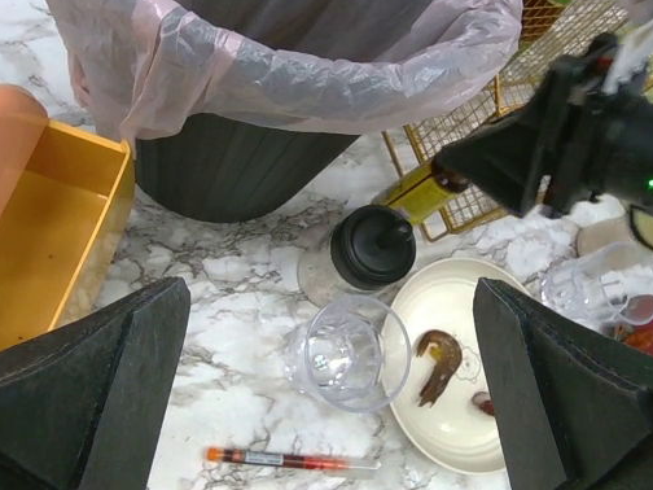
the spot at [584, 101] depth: 25.2 cm
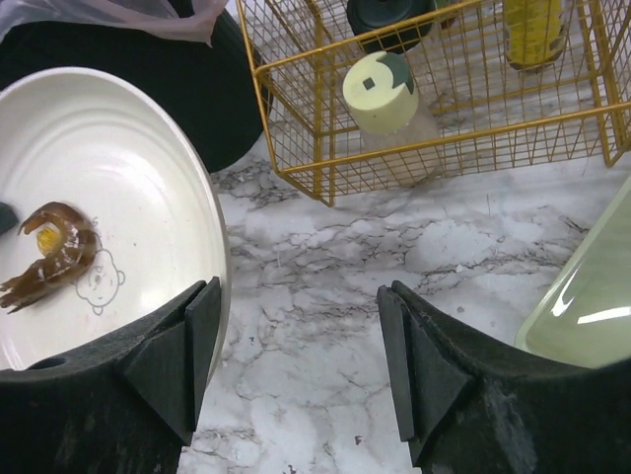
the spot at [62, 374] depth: 6.1 cm
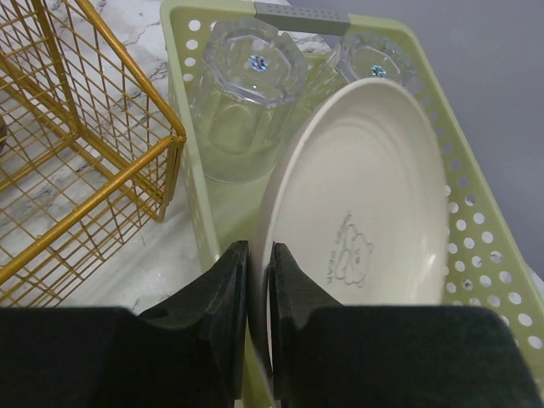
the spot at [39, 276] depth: 20.0 cm
